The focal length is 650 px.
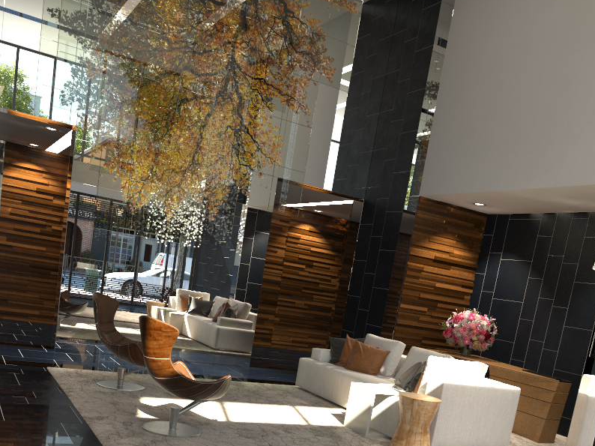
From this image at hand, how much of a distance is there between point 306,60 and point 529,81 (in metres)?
2.76

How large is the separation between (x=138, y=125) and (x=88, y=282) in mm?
2126

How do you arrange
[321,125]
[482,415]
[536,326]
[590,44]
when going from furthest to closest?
1. [321,125]
2. [536,326]
3. [590,44]
4. [482,415]

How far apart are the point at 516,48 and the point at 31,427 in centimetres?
682

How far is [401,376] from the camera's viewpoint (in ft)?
22.0

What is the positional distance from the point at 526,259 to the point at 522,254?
0.36 feet

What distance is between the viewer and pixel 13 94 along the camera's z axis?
8260 millimetres

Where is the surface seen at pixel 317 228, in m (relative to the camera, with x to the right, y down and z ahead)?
(0.40, 0.14, 13.53)

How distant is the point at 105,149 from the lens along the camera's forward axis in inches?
308

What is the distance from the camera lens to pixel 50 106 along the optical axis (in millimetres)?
8445

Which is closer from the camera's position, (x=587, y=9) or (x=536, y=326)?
(x=587, y=9)

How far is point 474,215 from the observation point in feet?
32.2

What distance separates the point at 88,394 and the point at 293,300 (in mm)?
7583

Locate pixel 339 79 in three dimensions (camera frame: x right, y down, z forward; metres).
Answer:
(0.55, -1.81, 9.26)

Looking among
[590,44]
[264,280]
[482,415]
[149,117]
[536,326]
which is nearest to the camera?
[482,415]

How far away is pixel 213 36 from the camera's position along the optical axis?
27.7 ft

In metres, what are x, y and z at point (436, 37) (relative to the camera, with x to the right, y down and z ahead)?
(1.90, -2.43, 9.78)

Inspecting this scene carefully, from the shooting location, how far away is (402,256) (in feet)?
30.8

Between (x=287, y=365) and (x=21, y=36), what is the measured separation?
577 centimetres

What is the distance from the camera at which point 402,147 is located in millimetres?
9940

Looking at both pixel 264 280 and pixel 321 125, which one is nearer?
pixel 321 125

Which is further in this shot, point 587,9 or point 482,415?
point 587,9

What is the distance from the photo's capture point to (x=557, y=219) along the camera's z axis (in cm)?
877
